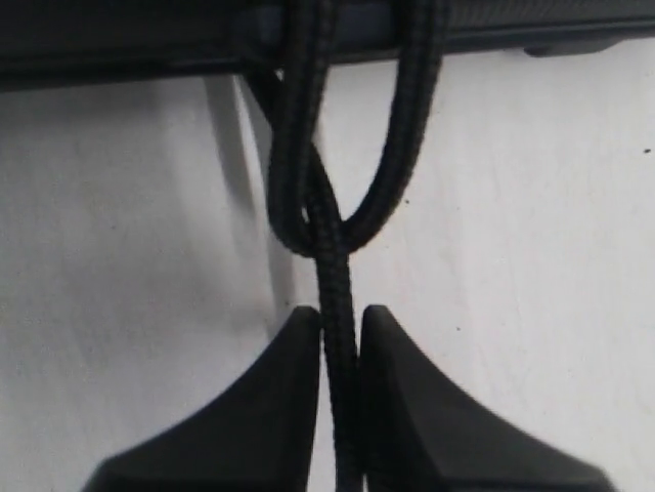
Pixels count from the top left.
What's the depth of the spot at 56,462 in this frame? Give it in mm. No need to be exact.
186
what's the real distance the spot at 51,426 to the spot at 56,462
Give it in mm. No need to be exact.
14
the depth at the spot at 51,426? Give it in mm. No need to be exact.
185
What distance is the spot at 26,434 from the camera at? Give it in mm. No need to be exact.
183
